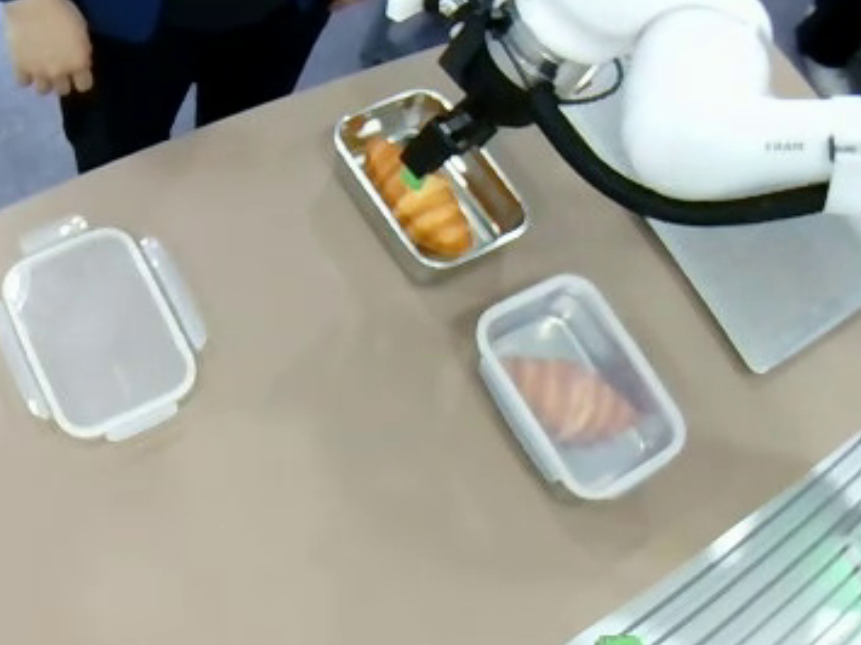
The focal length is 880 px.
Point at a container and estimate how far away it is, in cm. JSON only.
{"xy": [561, 316], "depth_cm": 80.6}
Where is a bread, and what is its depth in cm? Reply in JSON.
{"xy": [430, 217], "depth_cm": 79.7}
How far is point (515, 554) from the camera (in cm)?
73.8
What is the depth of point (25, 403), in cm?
72.8
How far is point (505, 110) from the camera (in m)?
0.646
